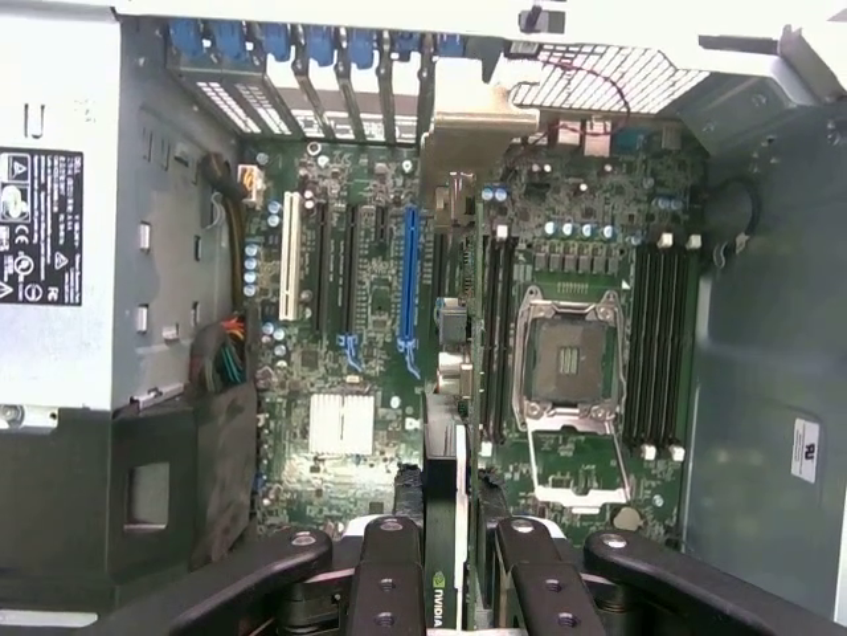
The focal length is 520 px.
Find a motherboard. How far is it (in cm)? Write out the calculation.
Pixel: (344, 423)
Edges: (262, 325), (692, 339)
Size in pixels = sqrt((692 - 262)^2 + (339 - 325)^2) = 430 px
Actual size: about 30.4 cm
Depth = focal length * actual size / size in pixels = 520 * 30.4 / 430 = 36.8 cm
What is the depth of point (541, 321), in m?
0.368
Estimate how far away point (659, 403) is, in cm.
37.2
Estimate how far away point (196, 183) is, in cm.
29.6
